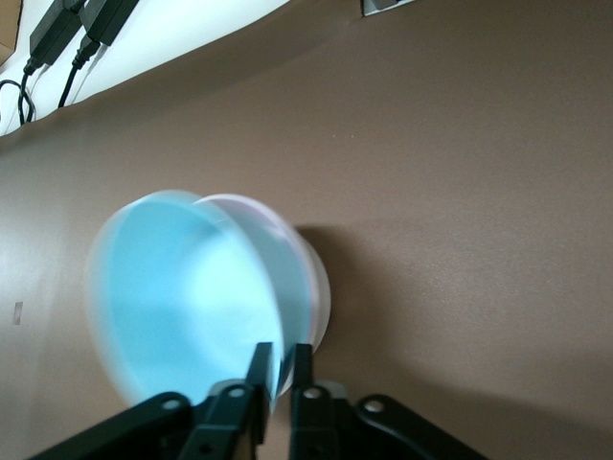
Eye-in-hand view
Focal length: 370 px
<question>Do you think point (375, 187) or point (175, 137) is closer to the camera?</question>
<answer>point (375, 187)</answer>
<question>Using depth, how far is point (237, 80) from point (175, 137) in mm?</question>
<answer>85</answer>
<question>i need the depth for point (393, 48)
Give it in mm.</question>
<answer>241</answer>
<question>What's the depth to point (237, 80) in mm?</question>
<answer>322</answer>
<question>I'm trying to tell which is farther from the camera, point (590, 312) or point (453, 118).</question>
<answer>point (453, 118)</answer>
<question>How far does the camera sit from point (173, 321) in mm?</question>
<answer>213</answer>
